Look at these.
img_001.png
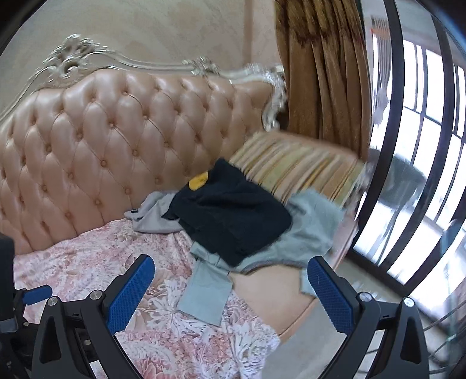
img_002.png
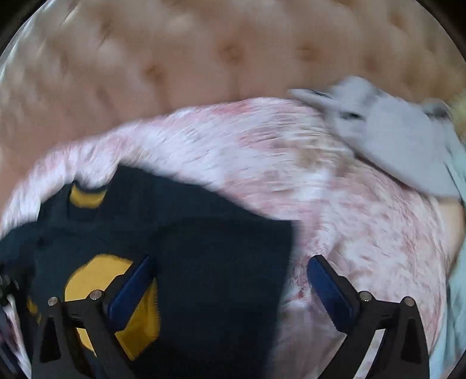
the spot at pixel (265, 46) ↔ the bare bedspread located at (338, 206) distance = 11 inches.
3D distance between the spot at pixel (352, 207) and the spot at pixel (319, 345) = 4 inches.
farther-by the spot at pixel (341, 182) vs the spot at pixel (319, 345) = 3 inches.
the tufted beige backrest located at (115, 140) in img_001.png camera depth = 22 inches.
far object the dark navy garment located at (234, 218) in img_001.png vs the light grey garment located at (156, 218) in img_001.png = The light grey garment.
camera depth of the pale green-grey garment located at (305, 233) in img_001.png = 17 inches.
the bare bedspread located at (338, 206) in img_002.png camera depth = 5 inches.
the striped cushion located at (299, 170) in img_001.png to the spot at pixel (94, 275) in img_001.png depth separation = 10 inches.
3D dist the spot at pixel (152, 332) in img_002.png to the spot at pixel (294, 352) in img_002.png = 3 inches.
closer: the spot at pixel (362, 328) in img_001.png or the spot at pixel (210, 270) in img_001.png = The spot at pixel (362, 328) in img_001.png.
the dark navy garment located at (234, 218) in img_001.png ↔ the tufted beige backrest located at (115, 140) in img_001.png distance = 20 inches.
